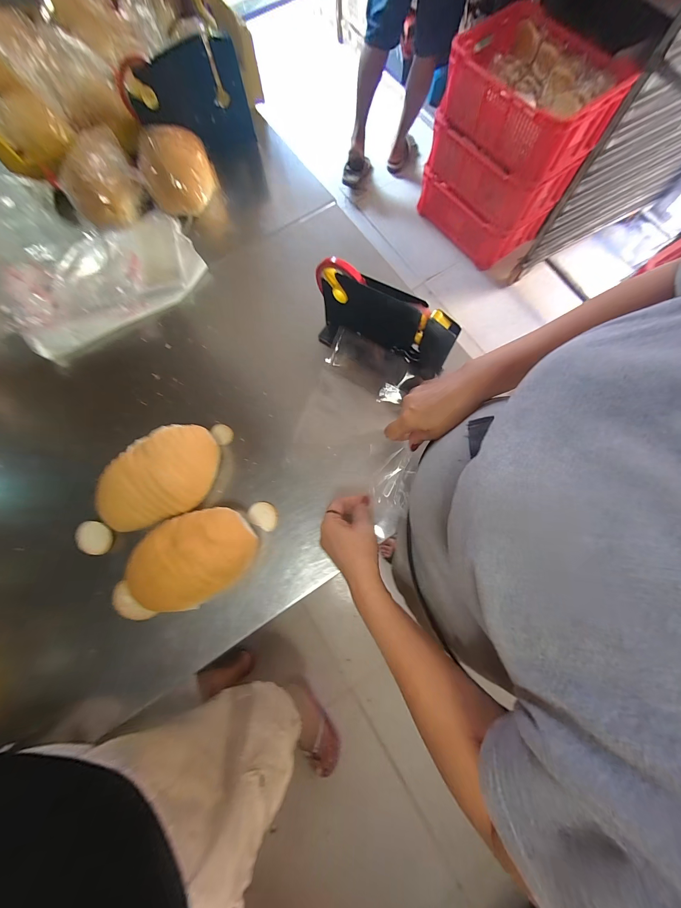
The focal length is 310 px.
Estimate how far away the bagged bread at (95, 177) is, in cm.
56.9
